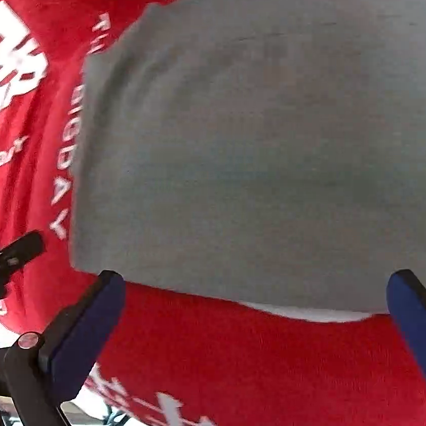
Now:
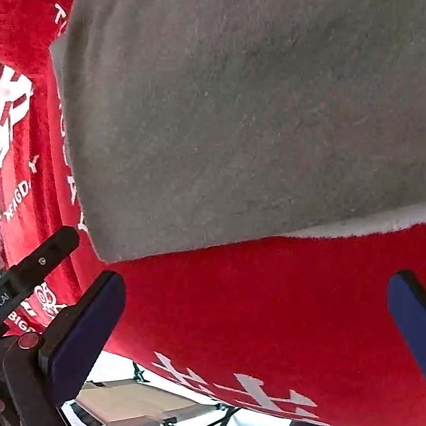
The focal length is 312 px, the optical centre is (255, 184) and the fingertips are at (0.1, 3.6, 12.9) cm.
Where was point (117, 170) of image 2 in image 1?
[121, 204]
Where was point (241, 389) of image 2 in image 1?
[157, 406]
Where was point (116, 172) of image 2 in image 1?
[119, 205]
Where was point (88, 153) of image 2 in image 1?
[98, 177]
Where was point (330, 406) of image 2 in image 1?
out of view
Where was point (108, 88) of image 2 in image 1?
[139, 135]
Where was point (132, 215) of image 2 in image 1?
[121, 245]
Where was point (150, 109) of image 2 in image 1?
[173, 174]
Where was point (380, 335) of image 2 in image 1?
[288, 389]
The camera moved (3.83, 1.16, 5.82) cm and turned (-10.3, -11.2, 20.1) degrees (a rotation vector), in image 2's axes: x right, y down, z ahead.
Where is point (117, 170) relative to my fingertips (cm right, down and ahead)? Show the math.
In image 1: (121, 204)
Lens distortion: large, but it mostly cancels out here
Corrected for the turn = (121, 204) rotated by (10.3, 11.2, -20.1) degrees = (192, 181)
Shift in x = 192 - 117 = 75 px
Pixels from centre = 192 - 255 = -63 px
Depth = (focal length * move right - pixels from centre * move ahead) / shift = (312 * 3.83 - (-63) * 5.82) / 75 = (1194.96 - (-366.66)) / 75 = 1561.62 / 75 = 20.8 cm
Right of the camera: about -9.9 cm
Down from the camera: about -1.0 cm
From the fingertips = (right, down, depth) - fingertips = (-9.9, -1.0, 20.8) - (0.1, 3.6, 12.9) = (-10.0, -4.6, 7.9) cm
Would closing now pinch that exact spot? no
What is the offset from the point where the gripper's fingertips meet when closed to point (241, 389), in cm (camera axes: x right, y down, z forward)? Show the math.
In image 1: (157, 406)
Lens distortion: too large to triangulate
Depth by eye: about 21.1 cm
Right of the camera: about -1.2 cm
Down from the camera: about 16.5 cm
From the fingertips = (right, down, depth) - fingertips = (-1.2, 16.5, 21.1) - (0.1, 3.6, 12.9) = (-1.3, 12.9, 8.2) cm
Would closing now pinch that exact spot? no
